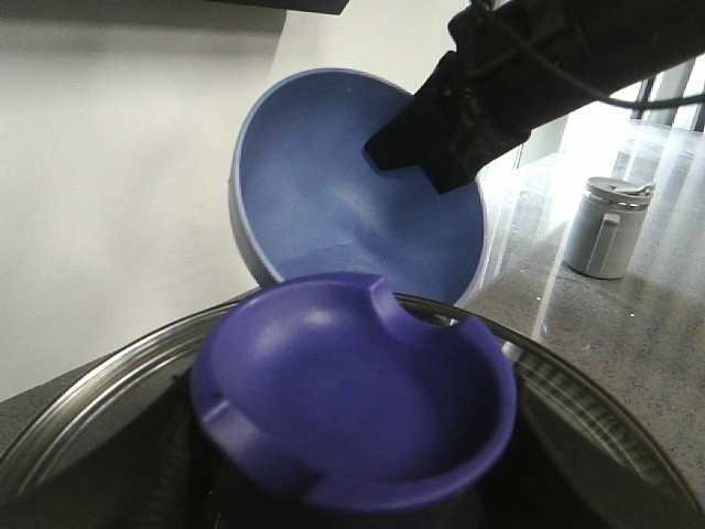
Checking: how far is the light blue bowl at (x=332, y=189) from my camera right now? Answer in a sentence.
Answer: The light blue bowl at (x=332, y=189) lies at roughly 34.0 cm from the camera.
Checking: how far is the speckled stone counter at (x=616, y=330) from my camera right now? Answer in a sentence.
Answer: The speckled stone counter at (x=616, y=330) lies at roughly 63.6 cm from the camera.
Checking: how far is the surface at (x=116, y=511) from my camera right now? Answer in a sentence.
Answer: The surface at (x=116, y=511) lies at roughly 7.8 cm from the camera.
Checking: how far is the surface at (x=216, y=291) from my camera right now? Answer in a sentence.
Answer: The surface at (x=216, y=291) lies at roughly 57.3 cm from the camera.
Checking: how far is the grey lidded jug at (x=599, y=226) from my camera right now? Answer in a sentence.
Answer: The grey lidded jug at (x=599, y=226) lies at roughly 72.4 cm from the camera.
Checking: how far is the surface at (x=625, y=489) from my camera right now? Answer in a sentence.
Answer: The surface at (x=625, y=489) lies at roughly 7.5 cm from the camera.
